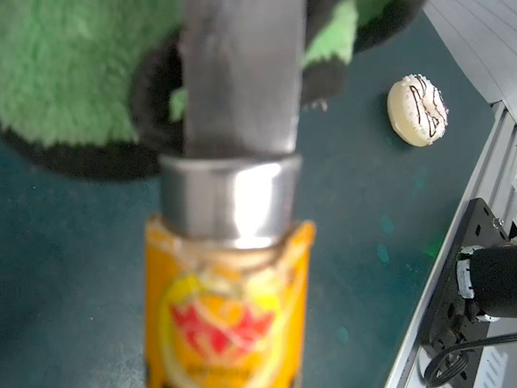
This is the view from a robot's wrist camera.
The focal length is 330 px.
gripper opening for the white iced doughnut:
0.061 m
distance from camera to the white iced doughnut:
0.321 m
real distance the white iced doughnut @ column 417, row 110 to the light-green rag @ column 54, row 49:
0.355 m
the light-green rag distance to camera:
0.058 m
